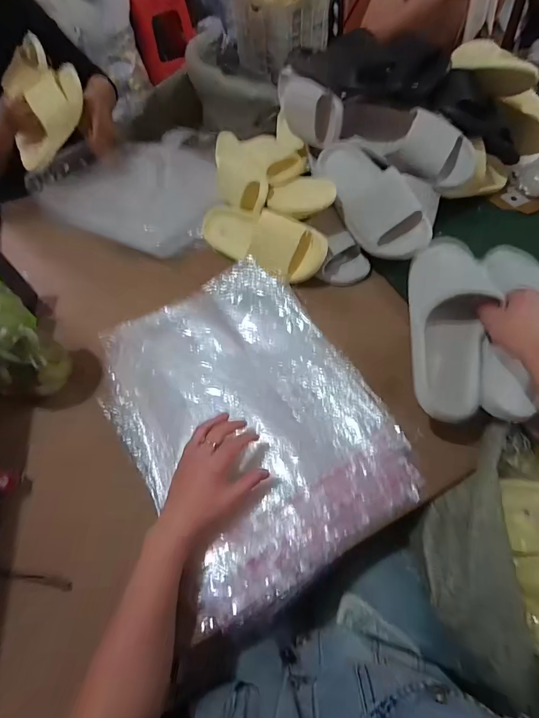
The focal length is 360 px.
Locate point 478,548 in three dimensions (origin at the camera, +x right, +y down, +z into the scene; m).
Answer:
(0.245, 0.222, 0.420)

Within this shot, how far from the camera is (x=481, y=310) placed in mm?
486

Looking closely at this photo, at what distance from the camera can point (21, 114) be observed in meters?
0.809

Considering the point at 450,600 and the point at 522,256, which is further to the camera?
the point at 522,256

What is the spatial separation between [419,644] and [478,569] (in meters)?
0.150

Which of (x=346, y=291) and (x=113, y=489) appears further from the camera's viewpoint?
(x=346, y=291)

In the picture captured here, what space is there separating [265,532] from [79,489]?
28.8 cm

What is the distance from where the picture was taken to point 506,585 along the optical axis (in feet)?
1.318

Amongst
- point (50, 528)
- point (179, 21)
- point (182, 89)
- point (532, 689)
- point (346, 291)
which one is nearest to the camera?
point (532, 689)

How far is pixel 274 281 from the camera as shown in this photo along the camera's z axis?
0.628 metres

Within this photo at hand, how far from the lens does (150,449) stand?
1.675 ft

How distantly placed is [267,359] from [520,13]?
1.901 metres

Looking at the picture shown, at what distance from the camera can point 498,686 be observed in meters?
0.386

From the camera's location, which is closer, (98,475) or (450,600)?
(450,600)

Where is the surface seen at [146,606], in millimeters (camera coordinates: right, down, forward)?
(-130, 262, 379)

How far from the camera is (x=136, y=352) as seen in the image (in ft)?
1.909

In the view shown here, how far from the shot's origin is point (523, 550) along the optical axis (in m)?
0.418

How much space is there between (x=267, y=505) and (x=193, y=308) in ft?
1.151

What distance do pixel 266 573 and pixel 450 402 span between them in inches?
12.31

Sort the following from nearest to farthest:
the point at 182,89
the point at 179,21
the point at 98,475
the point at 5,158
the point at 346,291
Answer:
the point at 98,475 → the point at 346,291 → the point at 5,158 → the point at 182,89 → the point at 179,21

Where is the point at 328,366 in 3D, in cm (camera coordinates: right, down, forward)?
(9.2, 1.2, 56.0)

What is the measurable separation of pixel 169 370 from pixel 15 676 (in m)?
0.413

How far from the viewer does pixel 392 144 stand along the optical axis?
639 millimetres
